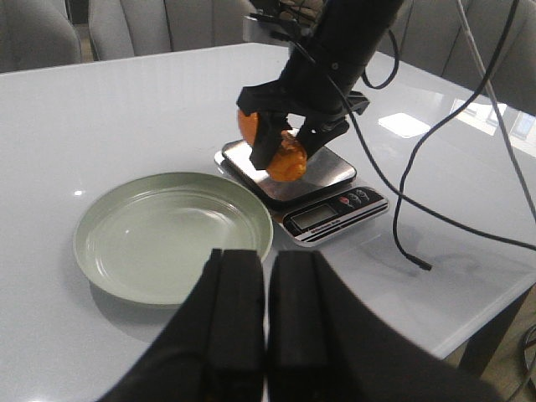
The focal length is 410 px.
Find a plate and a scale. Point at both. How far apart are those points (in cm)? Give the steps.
Plate: pixel (146, 239), depth ≈ 43.3 cm
Scale: pixel (315, 207), depth ≈ 47.6 cm
Difference across the image ≈ 18.6 cm
Depth difference = 47.6 - 43.3 = 4.3 cm
Total distance = √(difference across the image² + depth difference²) = √(18.6² + 4.3²) = 19.1 cm
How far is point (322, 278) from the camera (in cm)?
9.4
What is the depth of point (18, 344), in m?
0.336
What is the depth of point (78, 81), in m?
0.757
